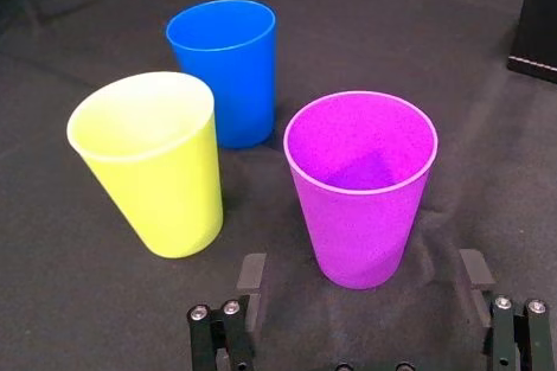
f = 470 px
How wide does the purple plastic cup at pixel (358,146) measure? Approx. 5.5 cm
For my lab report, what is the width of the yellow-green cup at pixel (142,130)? Approx. 5.6 cm
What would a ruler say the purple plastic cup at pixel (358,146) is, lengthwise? Approx. 8.7 cm
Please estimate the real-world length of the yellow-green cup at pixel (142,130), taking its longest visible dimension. Approx. 9.3 cm
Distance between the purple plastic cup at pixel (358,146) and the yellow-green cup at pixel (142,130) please Approx. 11.3 cm
